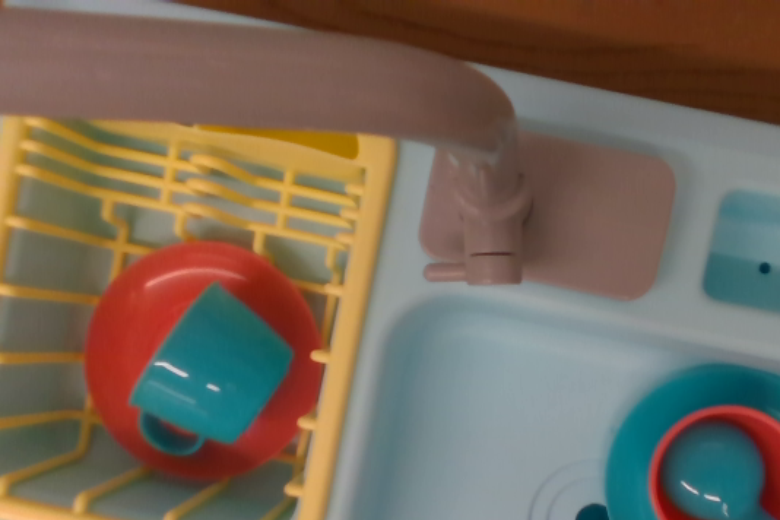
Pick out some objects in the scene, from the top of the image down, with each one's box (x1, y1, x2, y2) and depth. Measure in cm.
1. brown toy faucet: [0, 9, 530, 283], 14.5 cm
2. red plate: [85, 242, 323, 479], 37.4 cm
3. teal cup: [130, 283, 294, 456], 33.3 cm

